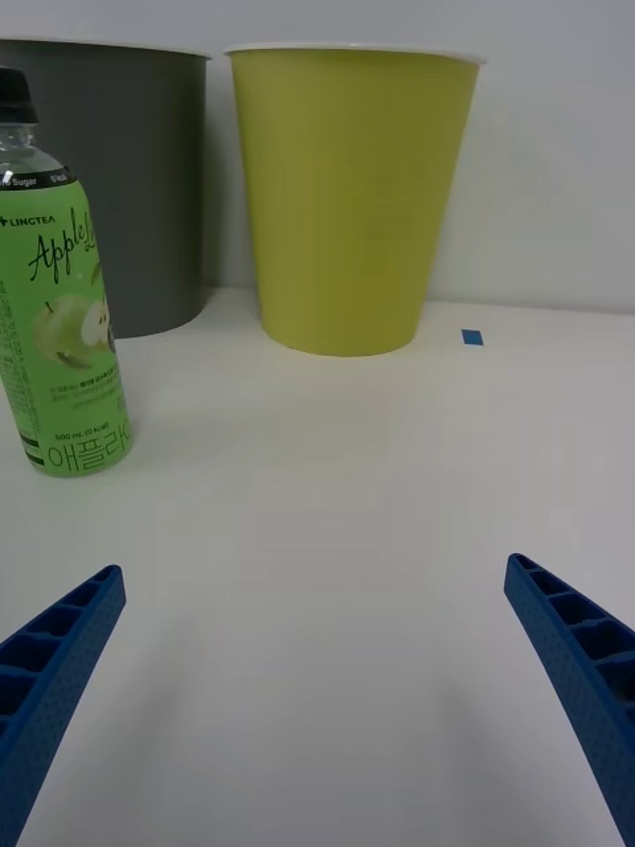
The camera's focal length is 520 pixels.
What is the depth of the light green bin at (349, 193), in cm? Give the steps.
Actual size ≈ 23.0 cm
Edges: (348, 356), (354, 47)
Size in pixels = √((354 - 348)² + (356 - 47)²) = 309 px
Depth = focal length × actual size / size in pixels = 520 × 23.0 / 309 = 38.7 cm
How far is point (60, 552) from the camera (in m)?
0.264
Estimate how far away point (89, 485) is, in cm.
31.0
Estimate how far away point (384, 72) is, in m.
0.340
